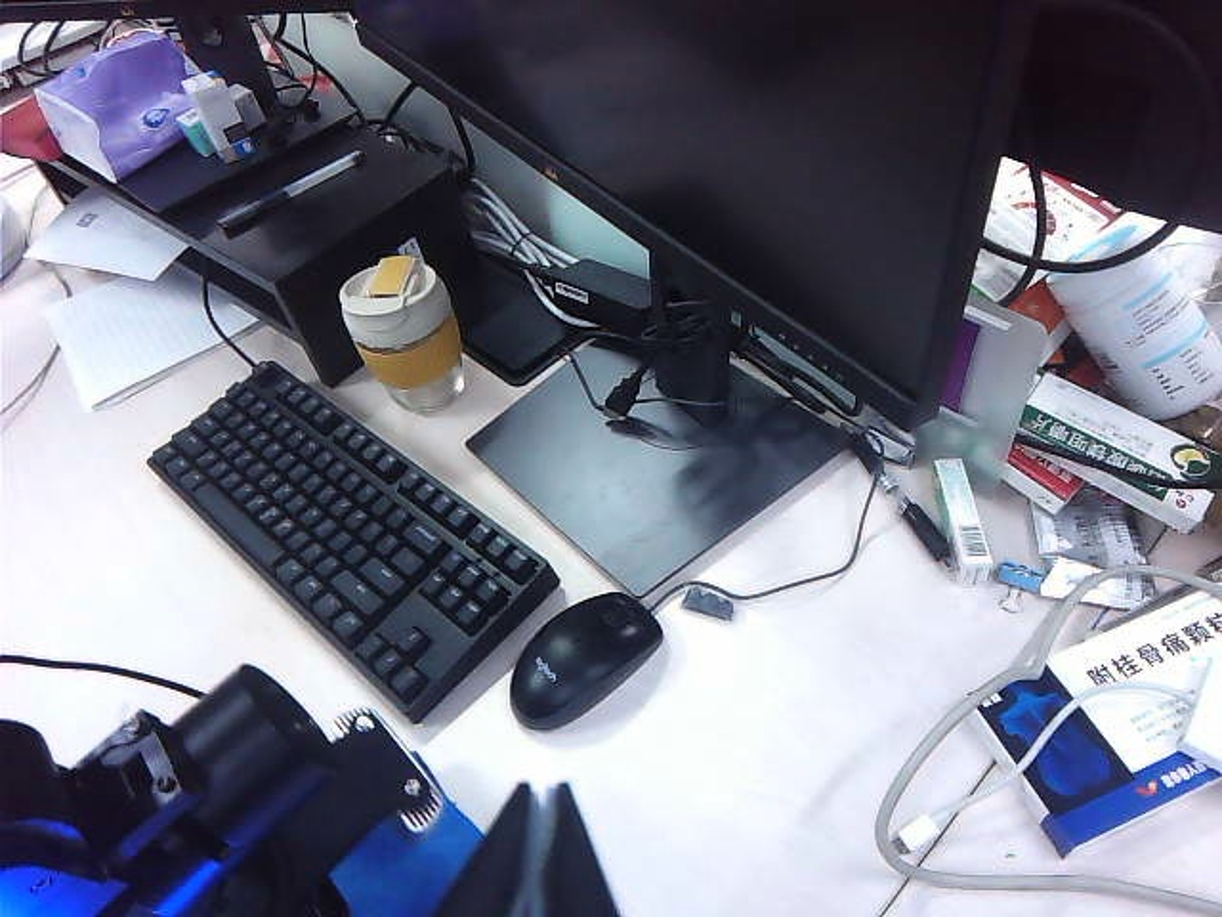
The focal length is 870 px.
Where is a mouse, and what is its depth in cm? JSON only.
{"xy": [587, 660], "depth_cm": 55.8}
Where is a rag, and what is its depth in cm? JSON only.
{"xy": [411, 862], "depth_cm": 49.7}
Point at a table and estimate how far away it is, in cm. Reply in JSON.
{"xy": [764, 767], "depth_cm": 53.0}
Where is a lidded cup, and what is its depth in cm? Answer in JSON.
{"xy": [403, 335], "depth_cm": 69.0}
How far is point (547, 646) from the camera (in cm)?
56.5
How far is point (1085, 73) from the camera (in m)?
0.490
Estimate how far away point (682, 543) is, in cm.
63.6
